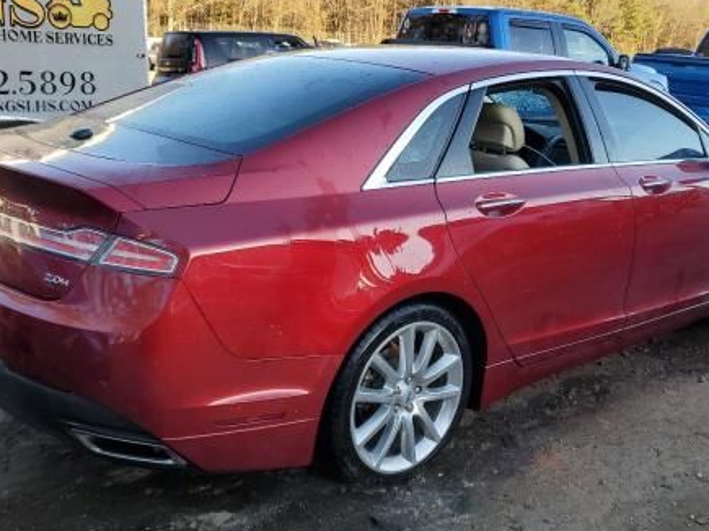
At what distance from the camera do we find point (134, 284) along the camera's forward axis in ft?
8.05

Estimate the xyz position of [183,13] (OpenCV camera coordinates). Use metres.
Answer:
(-6.78, -10.02, 34.57)

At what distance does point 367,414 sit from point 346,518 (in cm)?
37

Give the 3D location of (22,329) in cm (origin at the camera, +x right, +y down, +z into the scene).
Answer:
(-100, 19, 264)

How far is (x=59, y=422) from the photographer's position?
2.64 metres

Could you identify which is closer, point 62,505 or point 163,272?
point 163,272

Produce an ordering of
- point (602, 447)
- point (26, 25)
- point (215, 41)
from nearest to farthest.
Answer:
point (602, 447) → point (26, 25) → point (215, 41)

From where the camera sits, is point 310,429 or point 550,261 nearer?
point 310,429

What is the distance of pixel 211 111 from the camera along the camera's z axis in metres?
3.22

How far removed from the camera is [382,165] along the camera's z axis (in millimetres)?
2928

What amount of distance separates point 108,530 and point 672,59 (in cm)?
1161

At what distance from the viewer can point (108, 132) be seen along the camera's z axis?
3119 millimetres

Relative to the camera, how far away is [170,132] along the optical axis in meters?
3.05

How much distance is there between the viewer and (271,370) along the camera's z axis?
2664 mm

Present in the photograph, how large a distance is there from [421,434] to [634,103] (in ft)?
6.36

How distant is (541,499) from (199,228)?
1605 mm

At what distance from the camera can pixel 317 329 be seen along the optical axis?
8.87 feet

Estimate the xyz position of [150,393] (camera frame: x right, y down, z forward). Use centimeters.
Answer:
(-58, 37, 250)

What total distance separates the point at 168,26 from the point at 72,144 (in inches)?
1285

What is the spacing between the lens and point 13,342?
2.68m

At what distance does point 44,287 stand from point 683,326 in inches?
130

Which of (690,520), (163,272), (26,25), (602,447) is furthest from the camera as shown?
(26,25)

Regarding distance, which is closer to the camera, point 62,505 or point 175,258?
point 175,258
